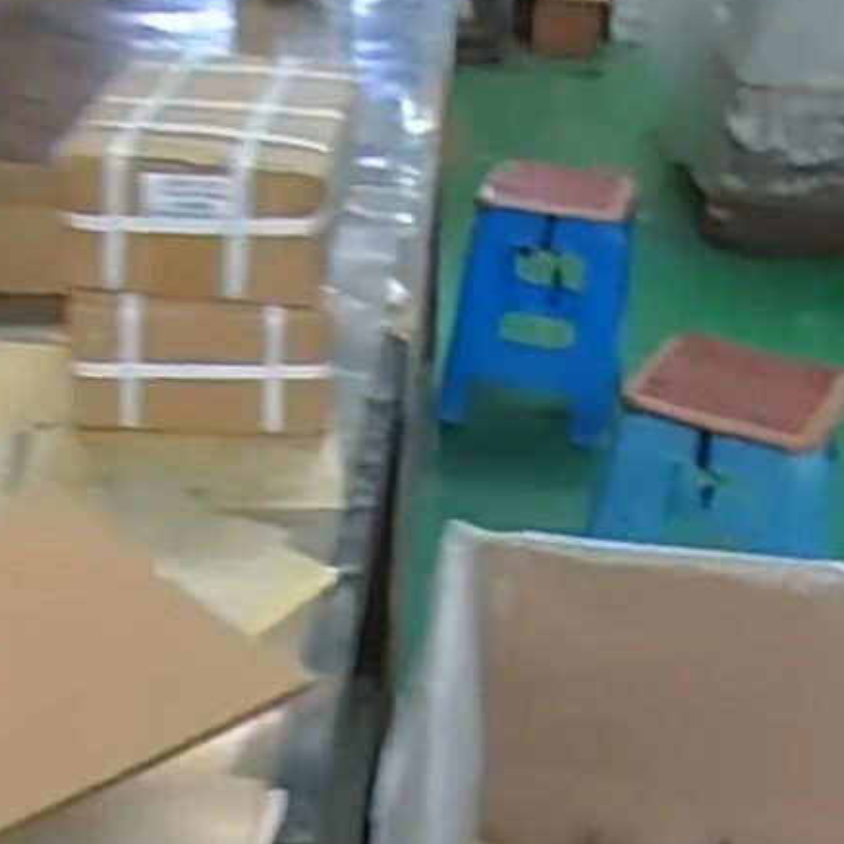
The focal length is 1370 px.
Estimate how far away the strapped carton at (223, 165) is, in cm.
119.2
